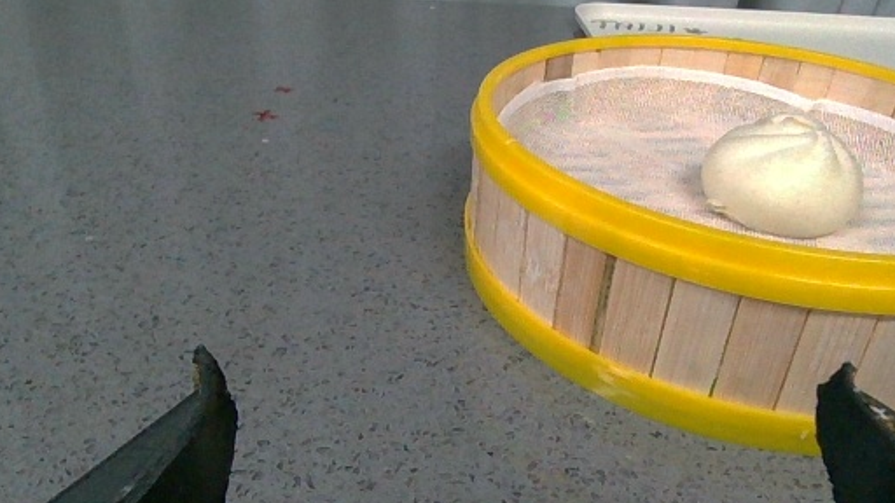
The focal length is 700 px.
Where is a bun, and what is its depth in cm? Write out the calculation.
Location: (780, 177)
Opposite edges: (717, 141), (858, 212)
Span in the image = sqrt((858 - 717)**2 + (212 - 141)**2) = 158 px
Actual span ~ 5.7 cm
Distance = focal length * actual span / span in the image = 700 * 5.7 / 158 = 25.3 cm
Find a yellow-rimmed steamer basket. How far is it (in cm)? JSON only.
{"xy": [668, 325], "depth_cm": 19.9}
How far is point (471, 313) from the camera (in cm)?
25.8
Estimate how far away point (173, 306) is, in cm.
25.3
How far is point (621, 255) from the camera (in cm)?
19.6
